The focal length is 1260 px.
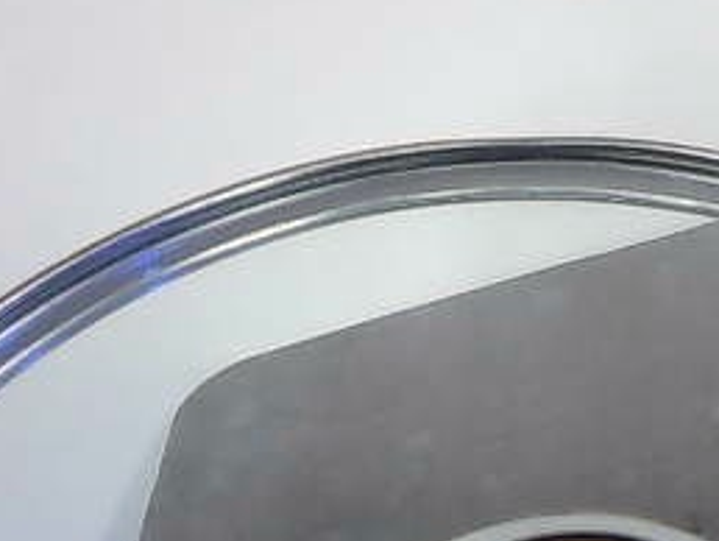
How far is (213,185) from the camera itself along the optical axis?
2.865ft

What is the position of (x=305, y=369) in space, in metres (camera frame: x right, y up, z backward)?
(-0.039, -0.070, -0.919)

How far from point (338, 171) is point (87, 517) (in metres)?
0.849

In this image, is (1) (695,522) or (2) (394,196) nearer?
(2) (394,196)

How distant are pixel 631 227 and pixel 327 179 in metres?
0.724

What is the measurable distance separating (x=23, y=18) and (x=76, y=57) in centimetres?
3.5

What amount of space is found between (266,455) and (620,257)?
10.87 inches

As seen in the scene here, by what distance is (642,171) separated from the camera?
176 millimetres

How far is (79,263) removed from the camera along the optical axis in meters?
0.178

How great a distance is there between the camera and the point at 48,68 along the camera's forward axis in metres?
0.842

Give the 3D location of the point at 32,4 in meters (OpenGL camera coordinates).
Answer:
(-0.188, 0.154, -0.823)

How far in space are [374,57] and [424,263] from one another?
152 millimetres

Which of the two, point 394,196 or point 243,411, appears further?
point 243,411

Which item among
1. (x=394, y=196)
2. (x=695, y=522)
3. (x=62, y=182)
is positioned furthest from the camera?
(x=62, y=182)

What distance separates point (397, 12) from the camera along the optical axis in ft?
2.659

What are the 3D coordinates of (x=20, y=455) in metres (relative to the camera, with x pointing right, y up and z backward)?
(-0.243, -0.138, -0.974)

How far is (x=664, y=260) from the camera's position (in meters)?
0.848

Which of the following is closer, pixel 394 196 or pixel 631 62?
pixel 394 196

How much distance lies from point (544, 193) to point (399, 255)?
717 mm

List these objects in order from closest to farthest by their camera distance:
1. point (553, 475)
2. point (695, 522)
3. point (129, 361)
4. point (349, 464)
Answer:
point (695, 522)
point (553, 475)
point (349, 464)
point (129, 361)

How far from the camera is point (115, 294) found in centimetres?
18.0

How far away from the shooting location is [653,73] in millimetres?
813

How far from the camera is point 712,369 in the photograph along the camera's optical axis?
0.734 meters
